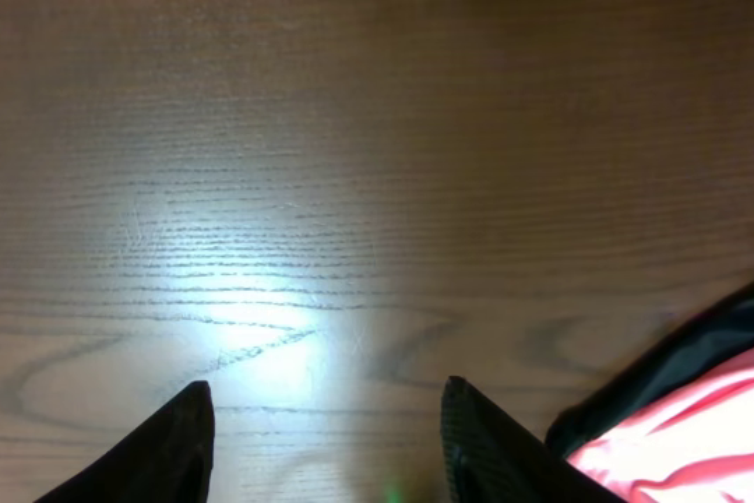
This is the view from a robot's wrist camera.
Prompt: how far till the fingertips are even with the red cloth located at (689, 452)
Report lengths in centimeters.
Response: 15.2

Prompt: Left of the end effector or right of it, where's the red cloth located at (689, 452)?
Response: right

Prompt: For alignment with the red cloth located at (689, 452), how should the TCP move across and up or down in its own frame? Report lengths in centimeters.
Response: 24.9 right, 18.2 down

